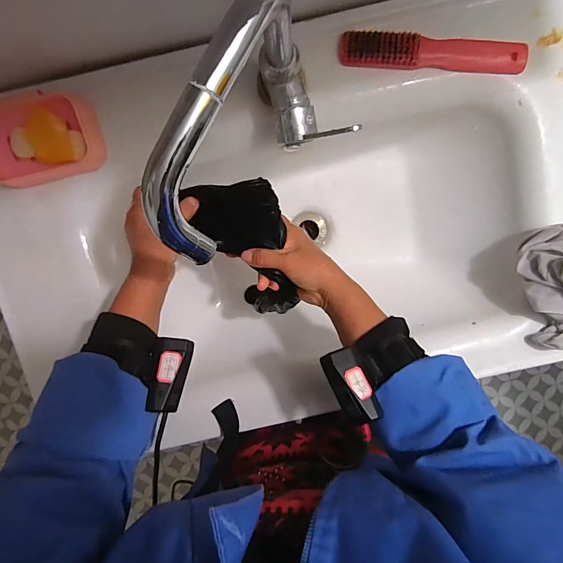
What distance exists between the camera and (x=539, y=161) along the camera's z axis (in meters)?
0.450

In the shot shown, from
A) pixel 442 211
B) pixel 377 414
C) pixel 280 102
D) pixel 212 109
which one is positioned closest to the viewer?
pixel 212 109

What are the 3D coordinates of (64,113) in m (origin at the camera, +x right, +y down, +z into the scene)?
(-0.240, -0.187, 0.426)

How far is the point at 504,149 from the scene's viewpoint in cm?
46.2

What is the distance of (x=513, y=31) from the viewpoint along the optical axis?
0.418 meters

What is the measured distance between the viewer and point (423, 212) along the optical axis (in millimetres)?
562

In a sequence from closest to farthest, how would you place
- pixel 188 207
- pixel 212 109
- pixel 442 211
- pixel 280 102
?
pixel 212 109 < pixel 280 102 < pixel 188 207 < pixel 442 211

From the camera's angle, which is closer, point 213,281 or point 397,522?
point 397,522

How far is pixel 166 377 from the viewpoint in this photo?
1.179 ft

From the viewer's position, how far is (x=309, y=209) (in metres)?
0.592

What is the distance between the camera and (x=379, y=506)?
25.5cm

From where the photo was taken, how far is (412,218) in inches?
22.63

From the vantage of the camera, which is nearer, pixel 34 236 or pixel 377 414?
pixel 377 414

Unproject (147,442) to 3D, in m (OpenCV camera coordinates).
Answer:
(-0.130, 0.157, 0.372)

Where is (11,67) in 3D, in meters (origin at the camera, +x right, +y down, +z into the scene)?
(-0.278, -0.221, 0.399)

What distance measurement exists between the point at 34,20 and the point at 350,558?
0.551m

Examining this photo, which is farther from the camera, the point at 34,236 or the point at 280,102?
the point at 34,236

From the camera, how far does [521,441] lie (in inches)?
10.94

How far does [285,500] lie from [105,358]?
200 mm

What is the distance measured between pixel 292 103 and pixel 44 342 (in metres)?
0.414

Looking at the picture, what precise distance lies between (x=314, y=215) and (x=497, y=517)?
457 mm

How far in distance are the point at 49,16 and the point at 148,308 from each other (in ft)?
1.052

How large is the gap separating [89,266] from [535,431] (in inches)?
56.72
